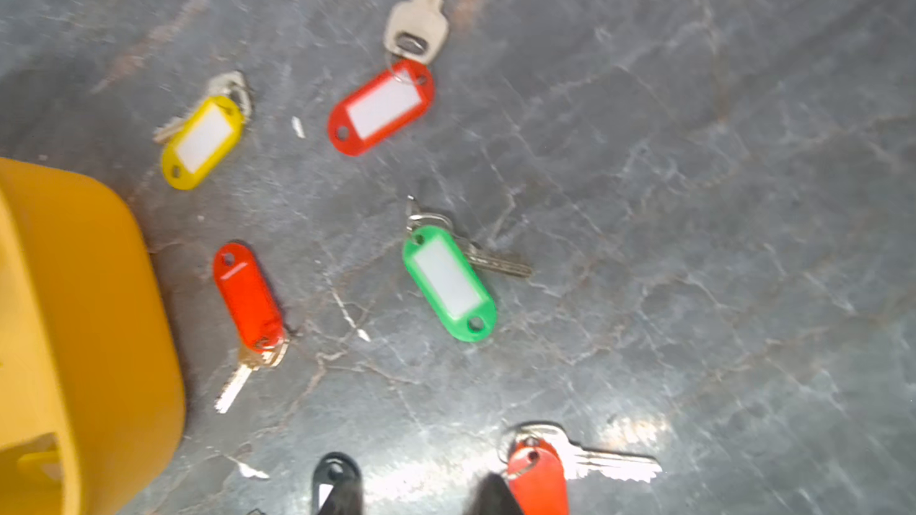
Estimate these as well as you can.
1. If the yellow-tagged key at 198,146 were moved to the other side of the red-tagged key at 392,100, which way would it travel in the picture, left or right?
right
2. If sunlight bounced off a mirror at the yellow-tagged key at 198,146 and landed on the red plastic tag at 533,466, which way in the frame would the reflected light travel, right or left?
right
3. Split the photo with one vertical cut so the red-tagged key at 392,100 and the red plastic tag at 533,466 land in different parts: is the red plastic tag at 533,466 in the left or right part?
right
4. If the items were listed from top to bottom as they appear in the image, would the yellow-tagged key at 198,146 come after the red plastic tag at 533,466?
no
